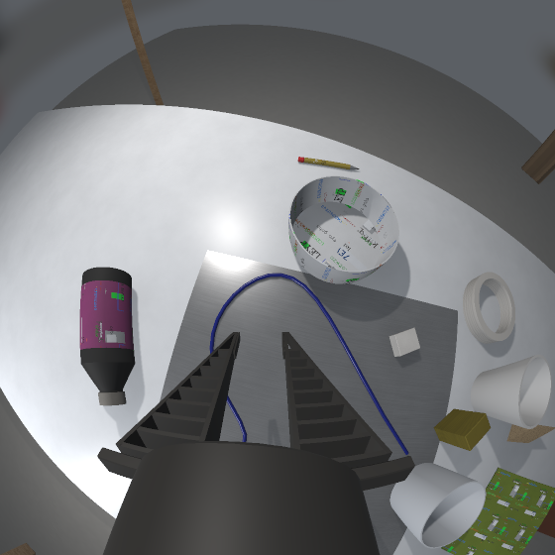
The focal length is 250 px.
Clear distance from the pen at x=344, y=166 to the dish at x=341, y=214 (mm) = 65
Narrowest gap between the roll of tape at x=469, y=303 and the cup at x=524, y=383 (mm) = 34
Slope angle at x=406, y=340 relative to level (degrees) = 0
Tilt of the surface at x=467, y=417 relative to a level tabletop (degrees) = 90
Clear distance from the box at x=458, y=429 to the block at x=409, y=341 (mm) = 99
